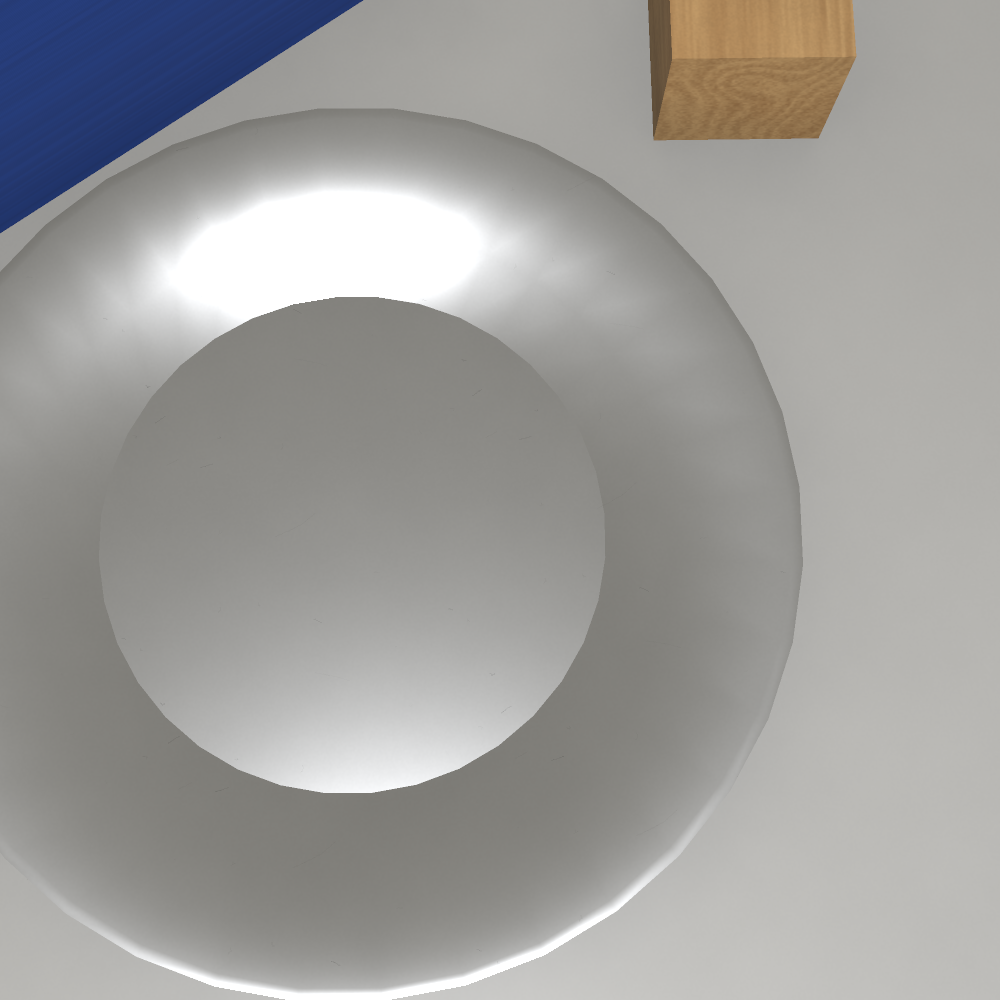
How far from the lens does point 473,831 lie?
38.2cm

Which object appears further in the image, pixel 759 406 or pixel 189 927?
pixel 759 406

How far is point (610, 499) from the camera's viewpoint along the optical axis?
15.95 inches

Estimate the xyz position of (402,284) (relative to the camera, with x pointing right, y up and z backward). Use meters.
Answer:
(-0.026, 0.058, -0.417)

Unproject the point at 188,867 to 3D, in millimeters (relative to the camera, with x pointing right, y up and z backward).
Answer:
(-76, -90, -377)

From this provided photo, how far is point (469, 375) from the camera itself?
1.355ft

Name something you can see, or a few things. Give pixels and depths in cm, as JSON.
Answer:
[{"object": "plate", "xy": [375, 554], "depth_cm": 40.2}]

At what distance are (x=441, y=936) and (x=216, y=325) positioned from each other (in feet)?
0.555

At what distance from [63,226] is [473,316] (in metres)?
0.111

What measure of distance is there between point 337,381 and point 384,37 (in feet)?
0.339

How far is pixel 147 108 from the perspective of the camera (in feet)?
1.372

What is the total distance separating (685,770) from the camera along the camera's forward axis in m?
0.380

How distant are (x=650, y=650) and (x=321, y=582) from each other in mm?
86

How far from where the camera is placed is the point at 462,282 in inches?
16.36

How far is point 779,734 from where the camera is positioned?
1.302 ft

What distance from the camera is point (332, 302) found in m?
0.417

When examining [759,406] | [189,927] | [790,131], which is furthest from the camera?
[790,131]
